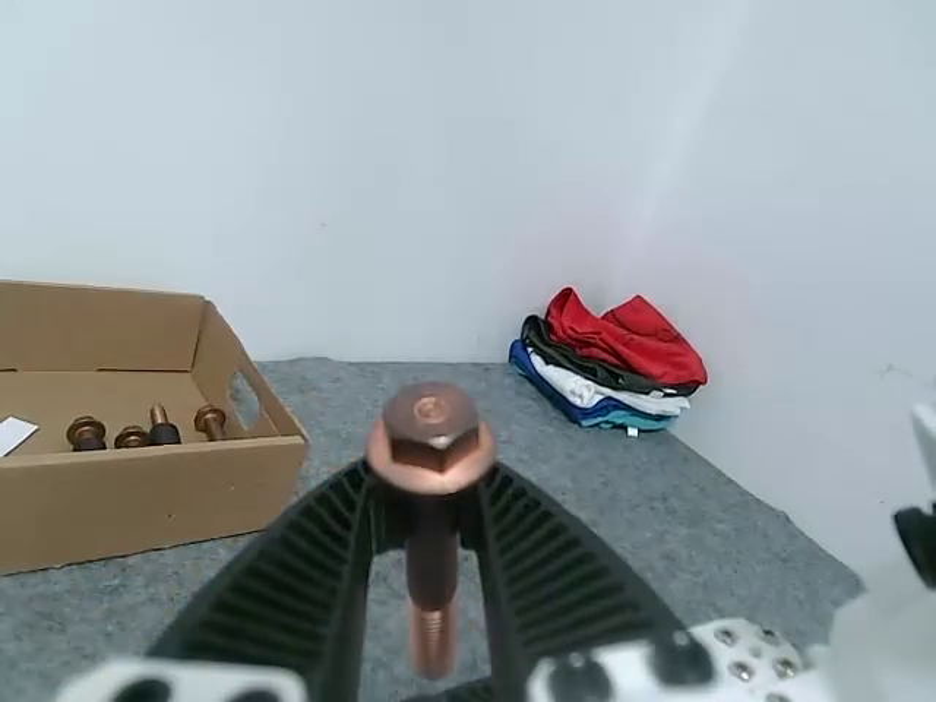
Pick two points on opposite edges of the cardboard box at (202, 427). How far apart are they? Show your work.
Physical size ≈ 16.4 cm
Opposite edges: (40, 427), (300, 427)
Apparent size = 300 - 40 = 260 px
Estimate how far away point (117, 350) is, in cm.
47.8
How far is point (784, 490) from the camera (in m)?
0.695
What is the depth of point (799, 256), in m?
0.678
